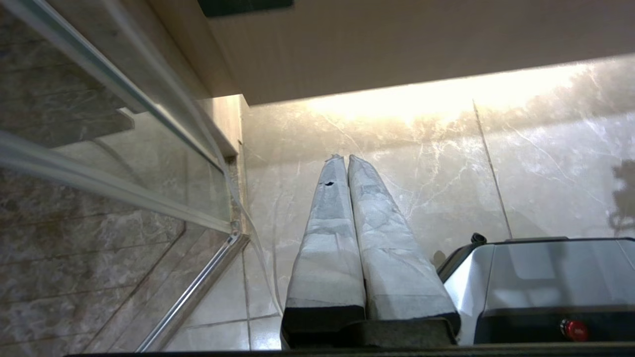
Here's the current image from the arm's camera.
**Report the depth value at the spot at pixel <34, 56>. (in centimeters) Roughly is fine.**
22 centimeters

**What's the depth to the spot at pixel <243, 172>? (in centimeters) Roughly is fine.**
69 centimeters

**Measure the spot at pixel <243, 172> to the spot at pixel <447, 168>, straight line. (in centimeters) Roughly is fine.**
45 centimeters

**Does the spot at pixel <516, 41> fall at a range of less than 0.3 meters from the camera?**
No

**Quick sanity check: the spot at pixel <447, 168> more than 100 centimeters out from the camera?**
No

